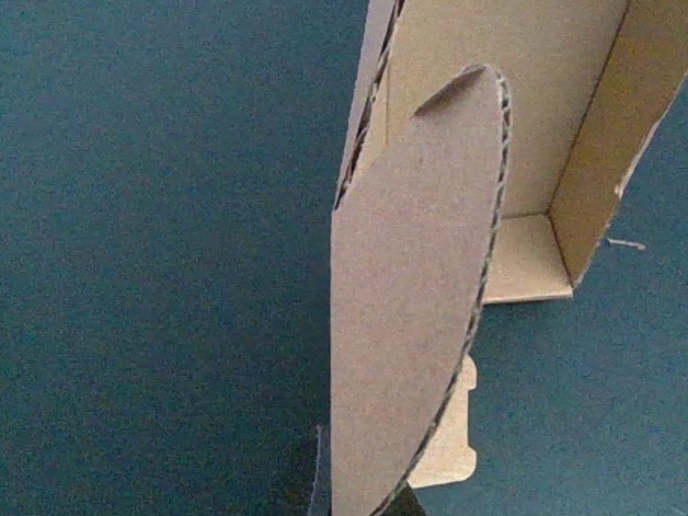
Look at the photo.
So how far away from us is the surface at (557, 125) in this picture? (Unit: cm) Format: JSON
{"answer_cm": 25.1}
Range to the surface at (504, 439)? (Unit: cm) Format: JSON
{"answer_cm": 26.2}
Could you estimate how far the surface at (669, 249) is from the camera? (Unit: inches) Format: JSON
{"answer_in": 12.9}
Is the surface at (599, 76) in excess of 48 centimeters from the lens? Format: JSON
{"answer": false}
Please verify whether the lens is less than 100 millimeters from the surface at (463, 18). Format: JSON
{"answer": false}
